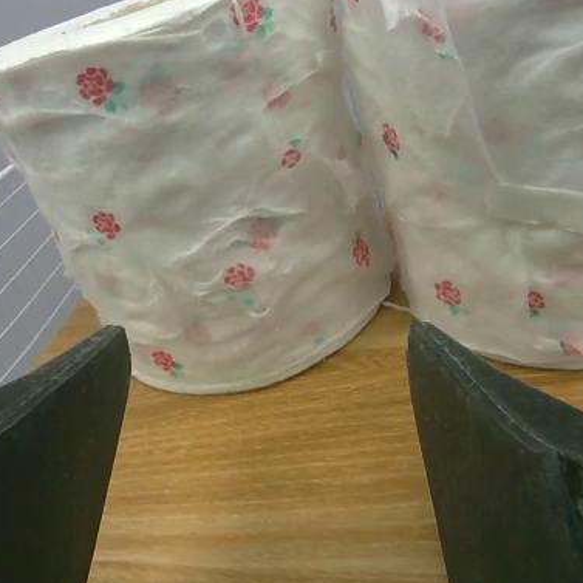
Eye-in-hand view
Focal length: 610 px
Measured from the fingertips, the roll @ (173, 126) is 5.7 centimeters away.
